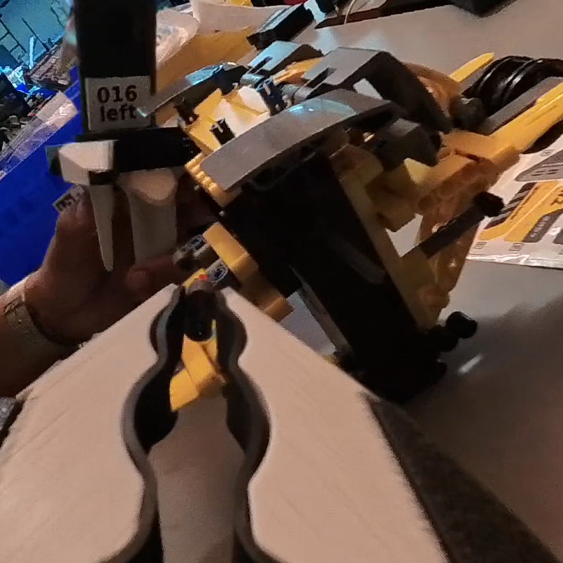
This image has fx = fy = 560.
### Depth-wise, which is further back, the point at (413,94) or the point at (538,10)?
The point at (538,10) lies farther out.

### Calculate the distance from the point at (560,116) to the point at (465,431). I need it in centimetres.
10.3 cm or so.

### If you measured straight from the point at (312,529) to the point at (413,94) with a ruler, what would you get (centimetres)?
Roughly 12.1 cm.

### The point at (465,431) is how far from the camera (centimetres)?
Its depth is about 19.9 cm.

